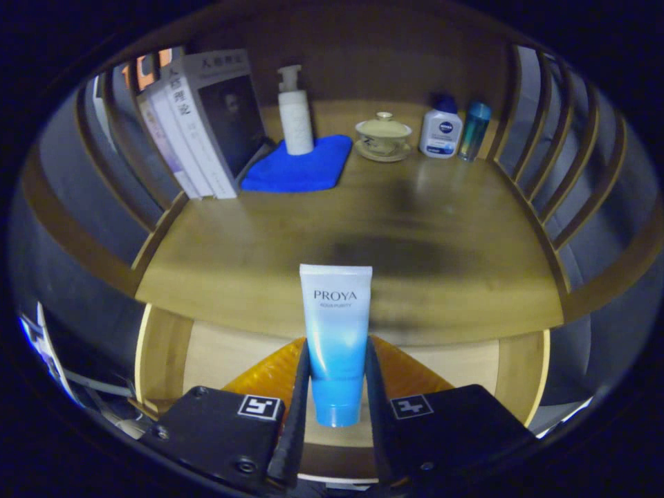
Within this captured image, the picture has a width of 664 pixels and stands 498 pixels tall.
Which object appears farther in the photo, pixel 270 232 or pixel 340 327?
pixel 270 232

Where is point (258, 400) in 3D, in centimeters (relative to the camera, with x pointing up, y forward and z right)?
(-6.7, 6.3, -2.9)

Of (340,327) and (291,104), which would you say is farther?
(291,104)

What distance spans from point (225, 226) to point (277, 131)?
0.22m

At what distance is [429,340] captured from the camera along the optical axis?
0.15m

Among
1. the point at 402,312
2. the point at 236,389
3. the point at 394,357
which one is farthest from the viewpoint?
the point at 402,312

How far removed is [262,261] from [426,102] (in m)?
0.35

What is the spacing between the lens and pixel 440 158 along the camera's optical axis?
310mm

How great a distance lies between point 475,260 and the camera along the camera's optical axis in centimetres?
19.1

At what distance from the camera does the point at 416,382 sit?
7.8cm

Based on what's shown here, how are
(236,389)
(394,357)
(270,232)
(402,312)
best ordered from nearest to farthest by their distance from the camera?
1. (236,389)
2. (394,357)
3. (402,312)
4. (270,232)

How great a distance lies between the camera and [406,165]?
29.7cm

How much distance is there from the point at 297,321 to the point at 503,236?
9.70 inches

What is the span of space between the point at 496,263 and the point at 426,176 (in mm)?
171

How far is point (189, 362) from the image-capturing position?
24.7 cm

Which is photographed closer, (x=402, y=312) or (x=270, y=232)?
(x=402, y=312)

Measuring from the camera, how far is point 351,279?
0.369 ft

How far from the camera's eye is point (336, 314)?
4.54 inches

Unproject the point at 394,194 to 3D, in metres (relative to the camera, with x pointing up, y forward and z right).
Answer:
(0.077, 0.258, 0.076)

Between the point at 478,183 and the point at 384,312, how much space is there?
263mm

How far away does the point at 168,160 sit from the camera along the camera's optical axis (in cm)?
22.3

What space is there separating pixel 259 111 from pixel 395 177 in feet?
0.86

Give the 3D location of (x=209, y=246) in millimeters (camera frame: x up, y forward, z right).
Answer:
(4, 234, -144)
